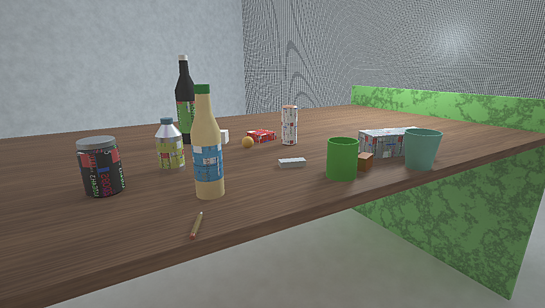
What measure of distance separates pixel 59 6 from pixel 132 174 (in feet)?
7.604

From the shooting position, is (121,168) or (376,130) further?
(376,130)

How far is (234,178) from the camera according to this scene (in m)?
0.693

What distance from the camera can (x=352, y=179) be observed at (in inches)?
26.31

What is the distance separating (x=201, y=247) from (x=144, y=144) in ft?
2.213

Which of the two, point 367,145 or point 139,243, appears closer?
point 139,243

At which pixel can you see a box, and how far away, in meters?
(261, 135), 0.991 meters

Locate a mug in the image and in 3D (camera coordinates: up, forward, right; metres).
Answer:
(342, 158), at (-0.011, 0.647, 0.161)

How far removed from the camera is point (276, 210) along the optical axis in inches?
21.14

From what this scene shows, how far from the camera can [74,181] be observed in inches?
26.83

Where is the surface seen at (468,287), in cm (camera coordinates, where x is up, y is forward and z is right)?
(-65.0, 136.9, 95.5)

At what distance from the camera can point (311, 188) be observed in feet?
2.067

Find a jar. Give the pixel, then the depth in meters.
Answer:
[100, 166], 0.572 meters

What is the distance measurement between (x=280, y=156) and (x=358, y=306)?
877 mm

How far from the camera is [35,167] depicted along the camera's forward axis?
781 millimetres

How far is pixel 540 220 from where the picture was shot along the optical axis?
1939mm

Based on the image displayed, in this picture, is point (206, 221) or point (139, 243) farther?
point (206, 221)

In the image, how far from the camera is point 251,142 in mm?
925

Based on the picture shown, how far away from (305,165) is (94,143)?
1.622 ft

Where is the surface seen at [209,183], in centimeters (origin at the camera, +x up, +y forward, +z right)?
(-5.9, 57.1, -12.7)

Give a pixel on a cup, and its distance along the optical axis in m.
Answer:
(421, 147), 0.701 m
